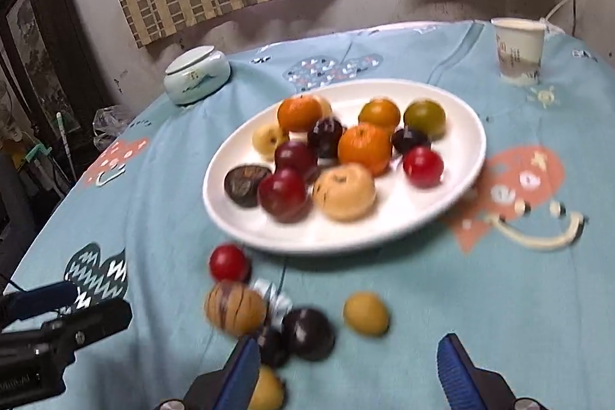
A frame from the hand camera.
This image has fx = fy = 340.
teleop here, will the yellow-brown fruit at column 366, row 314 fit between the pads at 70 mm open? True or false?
True.
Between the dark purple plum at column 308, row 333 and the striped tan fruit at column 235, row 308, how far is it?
Around 47 mm, point to point.
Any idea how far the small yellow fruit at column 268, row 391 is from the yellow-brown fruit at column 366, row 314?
Roughly 70 mm in a straight line.
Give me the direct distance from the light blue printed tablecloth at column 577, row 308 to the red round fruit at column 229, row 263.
It comes to 240 mm.
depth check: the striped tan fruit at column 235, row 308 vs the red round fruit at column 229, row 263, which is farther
The red round fruit is the more distant one.
